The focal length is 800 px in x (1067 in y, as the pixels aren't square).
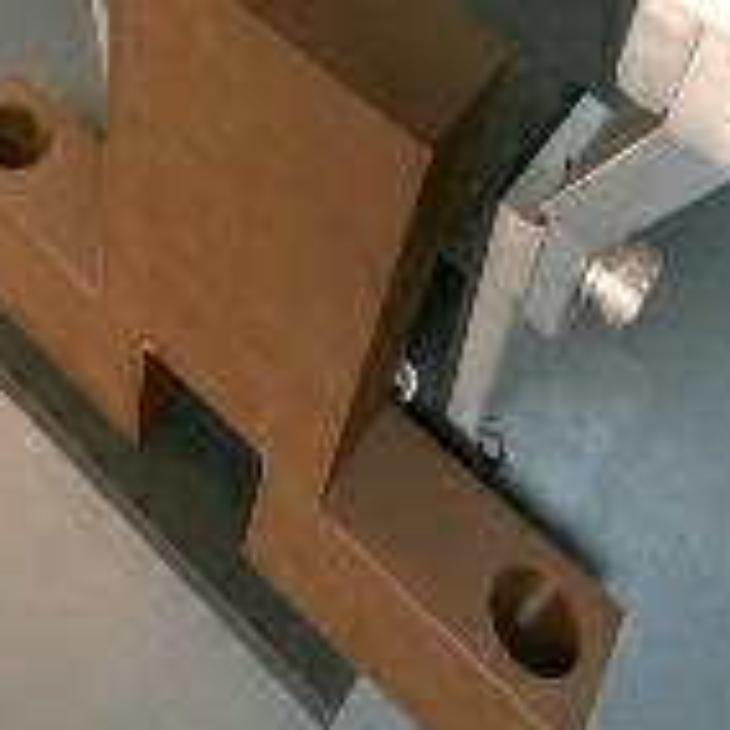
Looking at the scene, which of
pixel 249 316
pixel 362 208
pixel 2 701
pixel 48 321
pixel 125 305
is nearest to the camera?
pixel 362 208

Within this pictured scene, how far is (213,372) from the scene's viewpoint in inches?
6.49

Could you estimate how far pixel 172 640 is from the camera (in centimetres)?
22.6

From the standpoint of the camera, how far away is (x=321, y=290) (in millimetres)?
139

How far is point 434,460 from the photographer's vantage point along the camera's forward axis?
0.183 meters

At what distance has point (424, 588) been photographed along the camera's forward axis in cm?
16.5

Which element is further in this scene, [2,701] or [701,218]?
[2,701]

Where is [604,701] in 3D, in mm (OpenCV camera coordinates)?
(57, 61, 202)

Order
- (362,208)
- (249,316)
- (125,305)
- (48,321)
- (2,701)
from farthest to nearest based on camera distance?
(2,701), (48,321), (125,305), (249,316), (362,208)

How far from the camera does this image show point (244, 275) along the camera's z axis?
148 millimetres

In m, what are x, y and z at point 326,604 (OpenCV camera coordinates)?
(-0.009, 0.040, 0.179)

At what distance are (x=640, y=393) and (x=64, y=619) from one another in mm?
168

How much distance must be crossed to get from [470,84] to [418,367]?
8.0 centimetres

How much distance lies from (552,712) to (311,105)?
0.319 feet

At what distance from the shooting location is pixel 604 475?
202 mm

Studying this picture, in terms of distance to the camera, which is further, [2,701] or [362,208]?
[2,701]

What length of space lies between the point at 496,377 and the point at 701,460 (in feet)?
0.277

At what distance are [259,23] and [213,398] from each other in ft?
0.212

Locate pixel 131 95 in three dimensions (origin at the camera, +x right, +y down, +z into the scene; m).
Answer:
(-0.044, -0.038, 0.145)

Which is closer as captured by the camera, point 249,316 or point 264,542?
point 249,316

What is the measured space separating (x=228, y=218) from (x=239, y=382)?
29 mm

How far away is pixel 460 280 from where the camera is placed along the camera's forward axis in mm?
202

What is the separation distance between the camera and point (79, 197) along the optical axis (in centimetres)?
19.3
